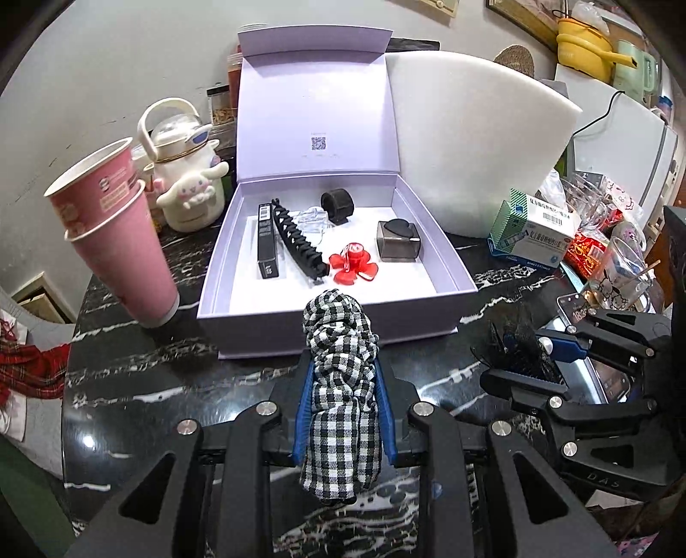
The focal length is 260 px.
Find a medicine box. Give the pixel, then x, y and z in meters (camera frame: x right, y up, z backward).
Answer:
[532, 231], at (0.250, 0.077, -0.274)

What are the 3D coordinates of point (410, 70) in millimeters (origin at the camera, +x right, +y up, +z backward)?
(96, 308, -264)

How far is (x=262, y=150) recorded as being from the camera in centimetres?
30.6

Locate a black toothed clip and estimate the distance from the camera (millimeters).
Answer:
[300,244], 267 millimeters

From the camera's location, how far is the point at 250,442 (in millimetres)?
62

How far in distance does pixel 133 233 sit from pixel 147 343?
119 millimetres

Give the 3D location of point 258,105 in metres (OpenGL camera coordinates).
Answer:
(-0.117, 0.259, -0.289)

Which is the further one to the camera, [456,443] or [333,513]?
[333,513]

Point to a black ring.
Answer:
(338, 205)

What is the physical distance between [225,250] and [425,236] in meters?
0.22

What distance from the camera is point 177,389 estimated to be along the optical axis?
0.19 m

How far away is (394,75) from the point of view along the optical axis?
293 millimetres

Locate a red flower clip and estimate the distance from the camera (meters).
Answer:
(354, 266), 0.274 meters

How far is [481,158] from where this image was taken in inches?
10.45

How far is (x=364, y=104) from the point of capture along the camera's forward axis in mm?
309

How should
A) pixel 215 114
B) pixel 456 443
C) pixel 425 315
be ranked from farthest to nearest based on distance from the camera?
pixel 215 114, pixel 425 315, pixel 456 443

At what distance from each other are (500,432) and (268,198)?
1.165 feet

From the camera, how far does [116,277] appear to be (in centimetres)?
16.0

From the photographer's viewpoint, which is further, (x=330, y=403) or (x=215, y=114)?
(x=215, y=114)

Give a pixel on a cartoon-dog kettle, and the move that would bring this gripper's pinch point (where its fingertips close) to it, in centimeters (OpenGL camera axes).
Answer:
(185, 180), offset (-18.8, 16.7, -12.6)

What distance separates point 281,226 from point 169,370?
7.73 inches

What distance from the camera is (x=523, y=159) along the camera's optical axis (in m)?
0.24

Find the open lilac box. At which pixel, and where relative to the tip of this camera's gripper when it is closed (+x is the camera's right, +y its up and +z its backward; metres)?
(272, 328), offset (-0.051, 0.007, -0.058)
